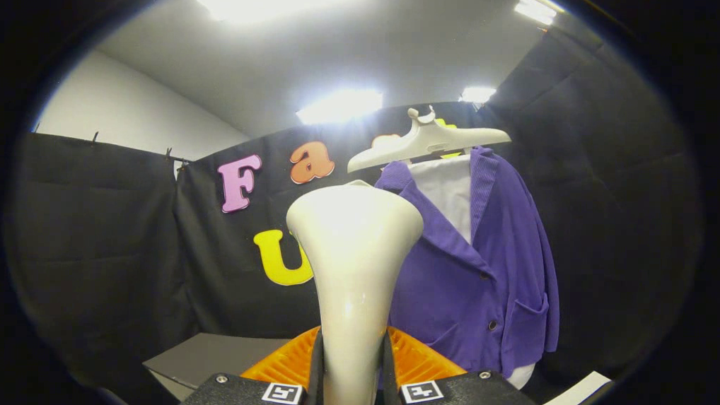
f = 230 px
[INFO] depth margin the spot at (364,119) over the purple corduroy jacket seen at (482,276) (cm): 83.5
[INFO] camera depth of the garment steamer seen at (354,268) (cm): 12.1
[INFO] camera proximity the white shirt seen at (450,190) vs the spot at (211,132): white shirt seen at (450,190)
[INFO] the spot at (346,70) range from camera (cm): 212.1
[INFO] camera range to the spot at (192,179) (cm): 109.1
[INFO] the spot at (199,119) depth estimate (cm): 184.0
